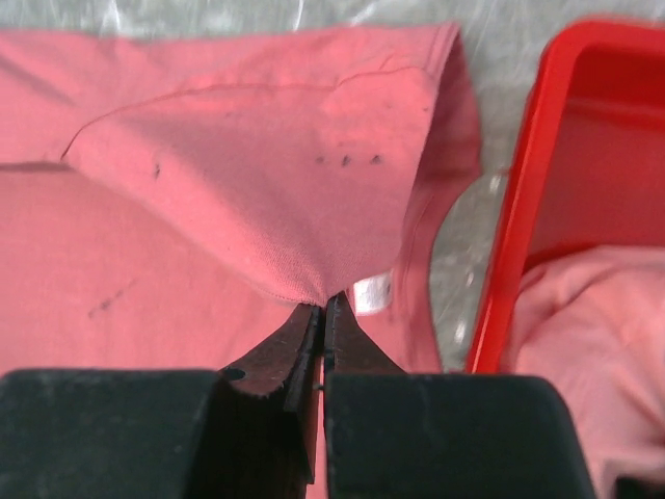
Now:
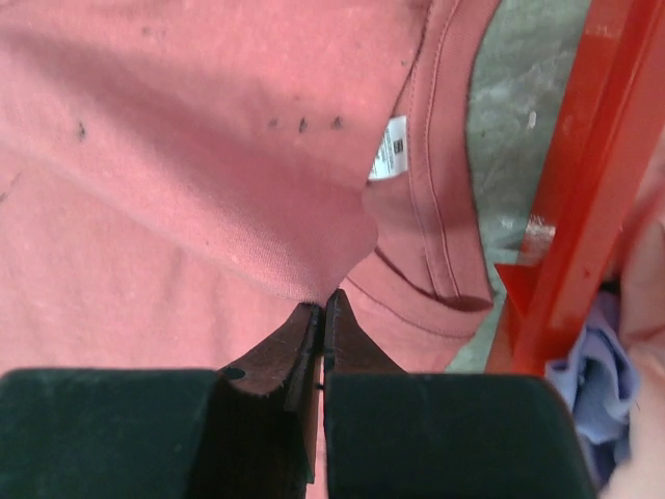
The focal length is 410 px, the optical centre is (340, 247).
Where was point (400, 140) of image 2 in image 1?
[388, 283]
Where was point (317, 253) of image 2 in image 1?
moved
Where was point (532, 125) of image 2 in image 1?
[470, 281]
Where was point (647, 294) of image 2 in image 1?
hidden
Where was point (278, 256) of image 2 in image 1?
moved
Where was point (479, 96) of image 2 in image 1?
[437, 261]
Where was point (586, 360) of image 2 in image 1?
hidden
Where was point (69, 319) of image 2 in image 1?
hidden
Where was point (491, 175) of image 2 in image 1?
[445, 310]
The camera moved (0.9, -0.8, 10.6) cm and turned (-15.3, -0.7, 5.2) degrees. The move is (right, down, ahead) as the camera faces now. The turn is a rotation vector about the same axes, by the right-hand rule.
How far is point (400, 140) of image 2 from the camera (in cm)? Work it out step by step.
Same point in image 1: (388, 283)
Lens distortion: small
With the camera's turn undone = (388, 283) rotated by (15.3, 0.7, -5.2) degrees = (392, 168)
Parallax in y = 168 − 140 = 28 px
Pixels from centre = 168 − 247 = -79 px
Depth = (focal length × move down − pixels from centre × move ahead) / parallax = (410 × (-0.8) − (-79) × 10.6) / 28 = (-328 − (-837.4)) / 28 = 509.4 / 28 = 18.2 cm
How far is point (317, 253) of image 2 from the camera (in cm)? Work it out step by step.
Same point in image 1: it moved, so can't triangulate
Depth by eye ≈ 15.3 cm
